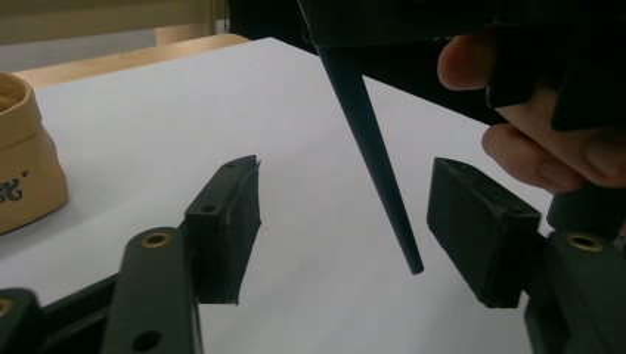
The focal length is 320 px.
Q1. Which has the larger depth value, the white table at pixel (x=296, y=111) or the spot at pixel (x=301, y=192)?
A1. It's the white table at pixel (x=296, y=111).

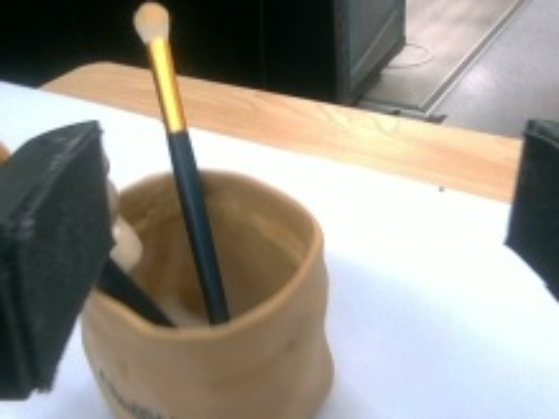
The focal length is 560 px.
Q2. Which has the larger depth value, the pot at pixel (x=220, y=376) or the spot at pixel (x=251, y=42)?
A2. It's the spot at pixel (x=251, y=42).

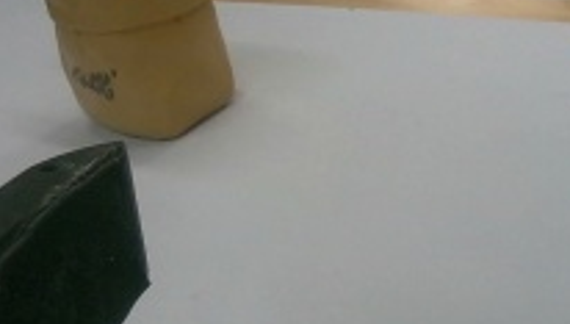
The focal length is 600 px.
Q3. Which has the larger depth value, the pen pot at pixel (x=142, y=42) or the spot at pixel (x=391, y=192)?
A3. It's the pen pot at pixel (x=142, y=42).

